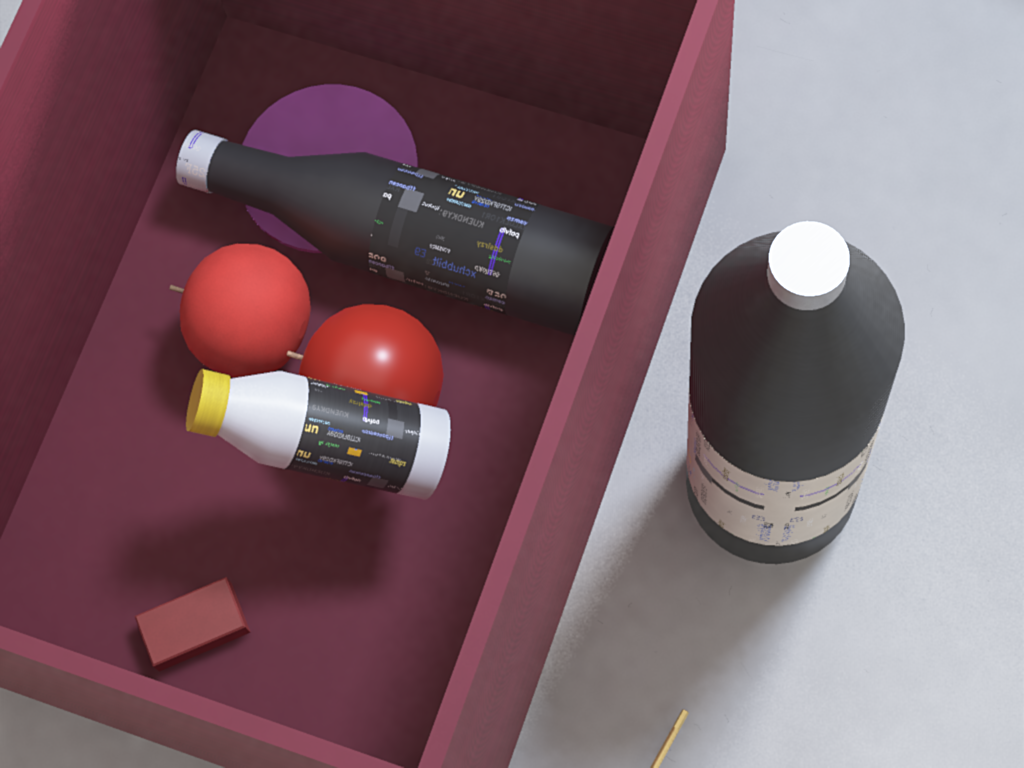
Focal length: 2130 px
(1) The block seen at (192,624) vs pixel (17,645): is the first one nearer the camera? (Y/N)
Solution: N.
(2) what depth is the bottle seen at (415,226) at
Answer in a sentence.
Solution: Its depth is about 1089 mm.
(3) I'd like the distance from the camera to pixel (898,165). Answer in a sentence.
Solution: It's 1151 mm away.
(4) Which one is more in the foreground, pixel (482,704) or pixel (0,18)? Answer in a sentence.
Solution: Pixel (482,704) is in front.
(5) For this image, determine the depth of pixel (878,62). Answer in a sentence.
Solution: I'd say 1171 mm.
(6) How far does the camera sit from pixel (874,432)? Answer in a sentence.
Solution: It's 938 mm away.
